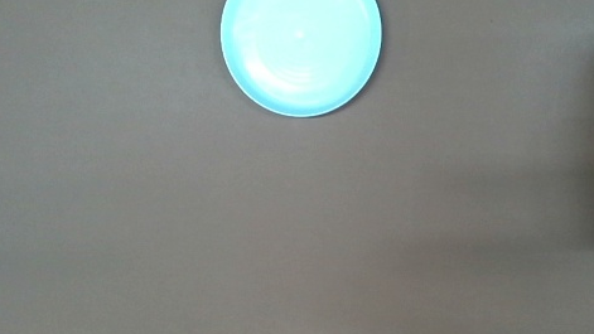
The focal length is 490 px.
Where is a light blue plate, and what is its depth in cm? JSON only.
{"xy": [302, 17], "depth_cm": 56.2}
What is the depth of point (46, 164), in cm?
61.2
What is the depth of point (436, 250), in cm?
60.9
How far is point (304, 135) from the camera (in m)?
0.592
